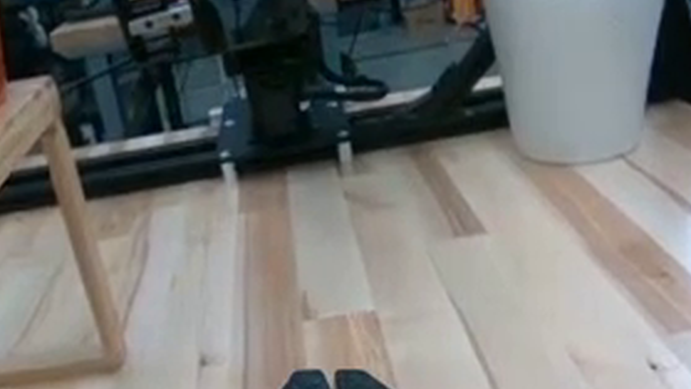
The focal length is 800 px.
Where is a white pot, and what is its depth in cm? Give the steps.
Location: (575, 50)
Endpoints: (501, 66), (651, 55)
Span in the image = sqrt((651 - 501)^2 + (66 - 55)^2) = 150 px
Real span: about 11.8 cm
Depth = focal length * real span / span in the image = 800 * 11.8 / 150 = 62.9 cm
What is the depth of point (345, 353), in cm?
47.4
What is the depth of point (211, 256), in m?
0.636
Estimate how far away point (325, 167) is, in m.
0.792
